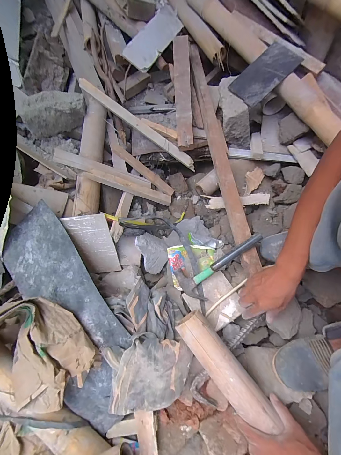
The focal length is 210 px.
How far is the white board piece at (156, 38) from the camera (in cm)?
77.0
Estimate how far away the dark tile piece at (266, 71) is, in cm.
61.7
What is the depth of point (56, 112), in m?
0.66
